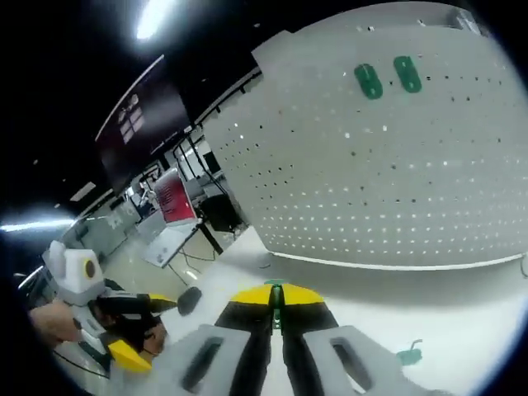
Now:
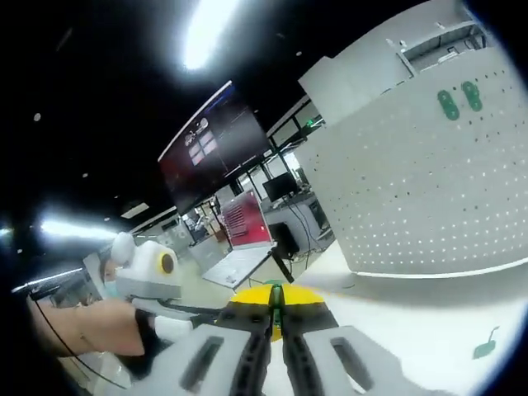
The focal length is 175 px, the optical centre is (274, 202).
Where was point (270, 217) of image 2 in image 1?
[210, 189]
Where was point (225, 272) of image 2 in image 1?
[157, 251]
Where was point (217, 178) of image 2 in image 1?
[144, 156]
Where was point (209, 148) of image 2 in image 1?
[138, 125]
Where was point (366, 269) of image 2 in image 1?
[283, 250]
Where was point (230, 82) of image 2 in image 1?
[162, 56]
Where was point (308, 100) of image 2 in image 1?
[259, 72]
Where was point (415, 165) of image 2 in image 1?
[322, 146]
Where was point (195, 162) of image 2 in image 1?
[125, 141]
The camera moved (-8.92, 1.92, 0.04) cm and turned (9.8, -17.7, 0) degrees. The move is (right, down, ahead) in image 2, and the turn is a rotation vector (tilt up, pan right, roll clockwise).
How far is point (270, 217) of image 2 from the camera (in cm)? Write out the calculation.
Match in image 1: (210, 189)
Lens distortion: small
Without the rotation = (210, 189) rotated by (-9.8, 17.7, 0) degrees = (267, 219)
Disparity in x = 267 - 270 = -3 px, too small to triangulate
Depth by eye ≈ 291.6 cm
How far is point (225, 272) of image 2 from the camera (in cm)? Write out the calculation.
Match in image 1: (157, 251)
Lens distortion: too large to triangulate
Depth by eye ≈ 66.3 cm
